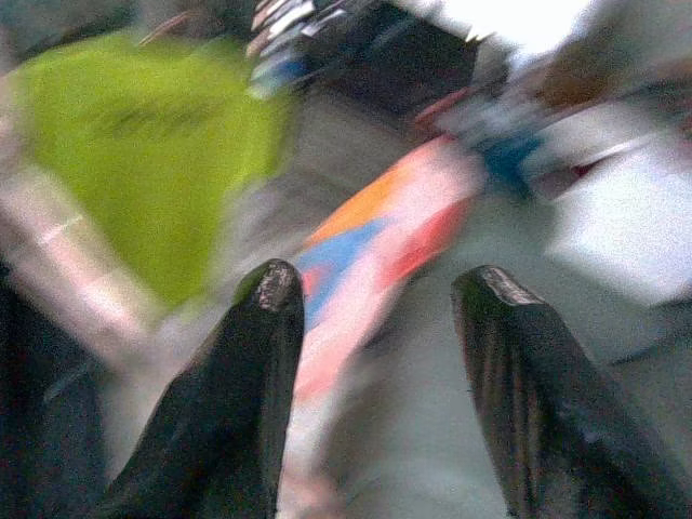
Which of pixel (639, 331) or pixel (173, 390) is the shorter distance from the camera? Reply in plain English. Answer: Pixel (173, 390) is closer to the camera.
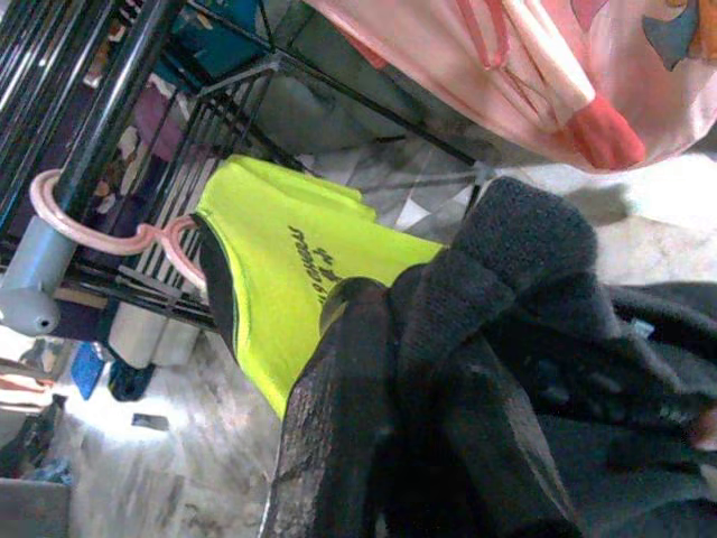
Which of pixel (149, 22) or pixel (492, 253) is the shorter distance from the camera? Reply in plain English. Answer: Pixel (492, 253) is closer to the camera.
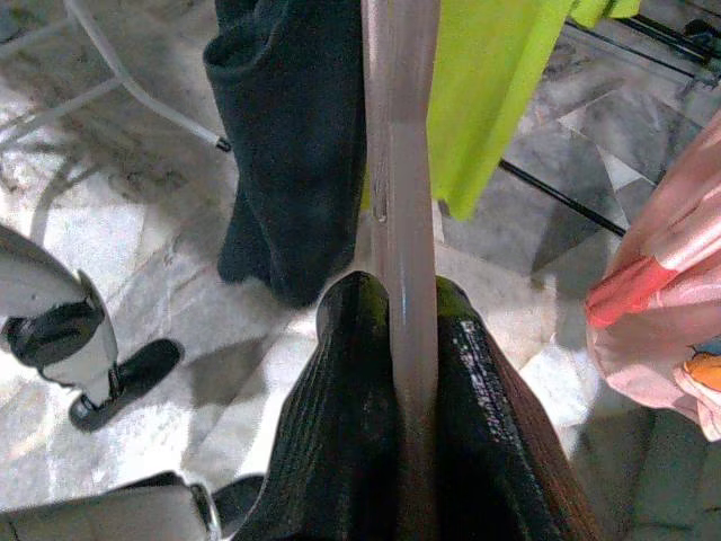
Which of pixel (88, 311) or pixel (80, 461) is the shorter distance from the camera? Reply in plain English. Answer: Pixel (88, 311) is closer to the camera.
